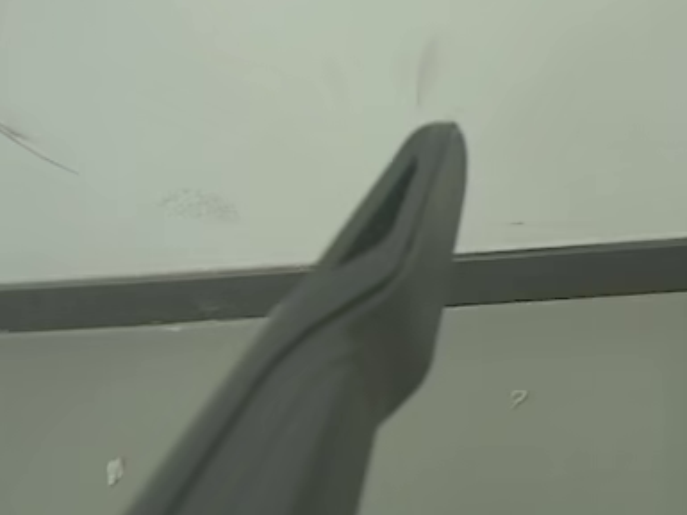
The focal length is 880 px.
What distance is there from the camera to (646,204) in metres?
0.48

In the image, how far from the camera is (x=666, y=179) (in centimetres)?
46.1

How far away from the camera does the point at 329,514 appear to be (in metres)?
0.08

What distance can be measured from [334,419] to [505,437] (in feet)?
1.49

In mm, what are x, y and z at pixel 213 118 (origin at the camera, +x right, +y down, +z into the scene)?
(-69, -77, 518)

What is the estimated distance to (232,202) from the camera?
57.0cm

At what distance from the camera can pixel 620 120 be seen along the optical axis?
43.7 cm

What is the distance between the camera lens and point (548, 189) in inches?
19.38

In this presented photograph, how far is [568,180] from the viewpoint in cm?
48.3

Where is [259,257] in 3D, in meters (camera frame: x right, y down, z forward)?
(-0.050, -0.001, 0.608)

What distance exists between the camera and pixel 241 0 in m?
0.45

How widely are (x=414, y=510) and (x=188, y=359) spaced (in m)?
0.21

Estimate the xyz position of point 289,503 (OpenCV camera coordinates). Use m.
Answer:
(-0.003, 0.018, 0.073)

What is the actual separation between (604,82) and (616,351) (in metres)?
0.18

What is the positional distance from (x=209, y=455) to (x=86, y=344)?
0.64 metres

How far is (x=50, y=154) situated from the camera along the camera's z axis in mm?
580
